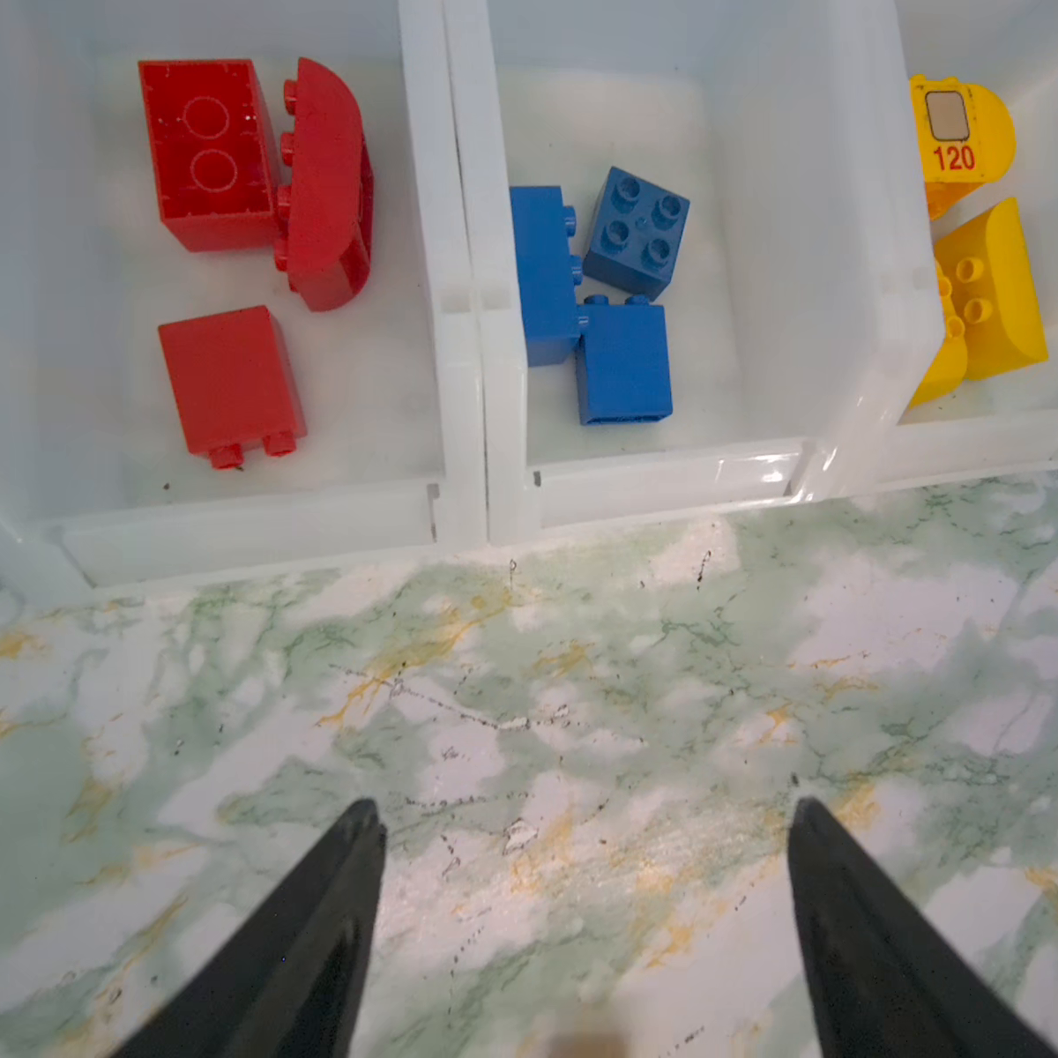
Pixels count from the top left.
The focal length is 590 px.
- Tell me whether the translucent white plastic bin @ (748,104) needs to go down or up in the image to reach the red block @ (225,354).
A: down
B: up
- A
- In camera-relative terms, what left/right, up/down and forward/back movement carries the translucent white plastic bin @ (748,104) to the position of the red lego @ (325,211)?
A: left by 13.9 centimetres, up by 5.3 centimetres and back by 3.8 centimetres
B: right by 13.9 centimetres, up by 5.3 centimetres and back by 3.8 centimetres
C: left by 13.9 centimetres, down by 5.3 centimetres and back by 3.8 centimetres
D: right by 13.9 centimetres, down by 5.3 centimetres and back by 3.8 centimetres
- C
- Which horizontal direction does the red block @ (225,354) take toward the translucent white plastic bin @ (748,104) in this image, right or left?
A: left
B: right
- B
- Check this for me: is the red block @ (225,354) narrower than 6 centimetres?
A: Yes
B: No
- A
